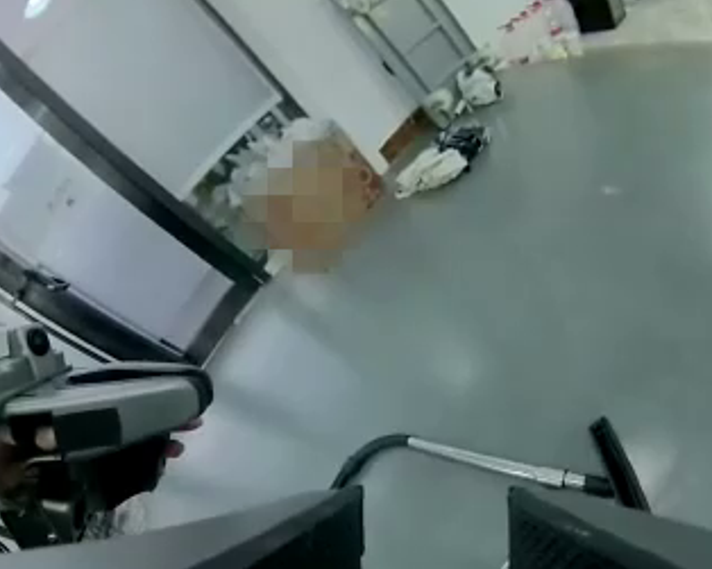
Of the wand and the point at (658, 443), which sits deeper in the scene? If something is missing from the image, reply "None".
wand
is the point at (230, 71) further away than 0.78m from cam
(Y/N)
Y
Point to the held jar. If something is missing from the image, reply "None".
None
